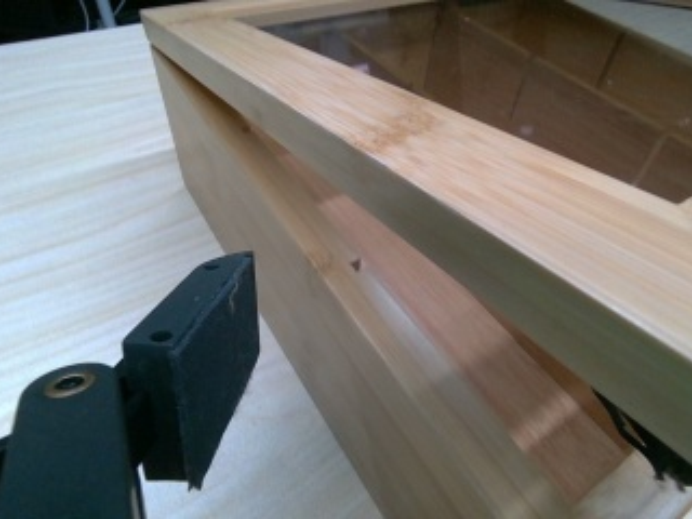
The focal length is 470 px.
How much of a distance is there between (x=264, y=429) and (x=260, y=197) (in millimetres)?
82

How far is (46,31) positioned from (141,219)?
192.8 centimetres

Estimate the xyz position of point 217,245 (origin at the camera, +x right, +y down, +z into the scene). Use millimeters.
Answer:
(-60, -7, 224)

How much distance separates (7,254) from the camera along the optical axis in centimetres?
21.6

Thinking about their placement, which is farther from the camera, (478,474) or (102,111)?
(102,111)

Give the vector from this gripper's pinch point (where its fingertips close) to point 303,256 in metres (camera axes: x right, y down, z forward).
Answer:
(-0.026, -0.008, 0.001)

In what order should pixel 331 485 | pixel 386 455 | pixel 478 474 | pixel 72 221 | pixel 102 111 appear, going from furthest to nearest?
pixel 102 111
pixel 72 221
pixel 331 485
pixel 386 455
pixel 478 474

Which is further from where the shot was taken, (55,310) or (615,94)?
(615,94)

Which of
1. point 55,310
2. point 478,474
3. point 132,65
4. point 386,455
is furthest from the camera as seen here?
point 132,65

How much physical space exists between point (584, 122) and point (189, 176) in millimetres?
186

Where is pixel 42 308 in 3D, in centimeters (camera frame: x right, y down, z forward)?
(-12.3, 2.0, 19.7)

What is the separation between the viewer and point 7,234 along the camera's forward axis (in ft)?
0.738

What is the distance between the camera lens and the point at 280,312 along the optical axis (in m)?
0.166

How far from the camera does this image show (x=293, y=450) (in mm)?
159

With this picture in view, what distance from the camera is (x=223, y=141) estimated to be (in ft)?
0.503

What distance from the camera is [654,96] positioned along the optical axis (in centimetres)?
22.7

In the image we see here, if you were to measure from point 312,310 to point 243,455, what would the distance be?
0.217ft

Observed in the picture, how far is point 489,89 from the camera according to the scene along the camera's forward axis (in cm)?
24.8

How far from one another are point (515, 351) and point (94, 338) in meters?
0.165

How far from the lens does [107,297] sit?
0.202 m

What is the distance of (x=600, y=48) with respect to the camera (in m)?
0.242

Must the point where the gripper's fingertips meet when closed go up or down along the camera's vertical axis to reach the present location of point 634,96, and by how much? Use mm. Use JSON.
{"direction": "up", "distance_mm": 93}

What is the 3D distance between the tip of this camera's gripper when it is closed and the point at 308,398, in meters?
0.080

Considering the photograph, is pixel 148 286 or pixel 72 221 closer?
pixel 148 286

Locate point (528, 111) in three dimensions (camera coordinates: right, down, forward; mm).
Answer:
(93, -75, 232)

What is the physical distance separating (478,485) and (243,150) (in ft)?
0.374

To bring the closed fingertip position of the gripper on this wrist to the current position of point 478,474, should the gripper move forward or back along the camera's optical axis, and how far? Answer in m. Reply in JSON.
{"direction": "back", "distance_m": 0.027}
